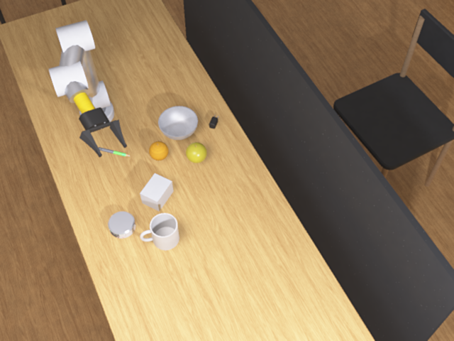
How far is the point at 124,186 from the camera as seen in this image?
6.638 ft

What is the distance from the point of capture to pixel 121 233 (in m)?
1.886

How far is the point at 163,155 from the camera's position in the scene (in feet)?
6.705

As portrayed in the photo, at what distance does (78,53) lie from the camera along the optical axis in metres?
1.893

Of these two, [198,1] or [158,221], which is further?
[198,1]

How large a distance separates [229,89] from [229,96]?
5.2 centimetres

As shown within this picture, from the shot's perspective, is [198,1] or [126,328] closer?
[126,328]

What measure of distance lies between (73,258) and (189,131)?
108.4 cm

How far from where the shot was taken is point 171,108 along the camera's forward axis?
2144mm

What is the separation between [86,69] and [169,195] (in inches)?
19.60

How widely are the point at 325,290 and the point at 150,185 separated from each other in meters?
0.647

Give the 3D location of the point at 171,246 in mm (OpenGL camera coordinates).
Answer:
(-175, -237, -1877)

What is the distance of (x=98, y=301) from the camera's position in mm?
2734

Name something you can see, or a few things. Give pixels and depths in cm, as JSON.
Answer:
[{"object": "box", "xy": [157, 192], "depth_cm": 193.5}, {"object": "can", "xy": [121, 224], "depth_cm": 190.1}]

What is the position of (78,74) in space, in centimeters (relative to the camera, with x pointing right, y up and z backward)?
(-46.5, 29.8, -187.2)

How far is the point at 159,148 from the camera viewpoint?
2.036 metres

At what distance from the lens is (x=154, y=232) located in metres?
1.908

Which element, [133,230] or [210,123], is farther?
[210,123]
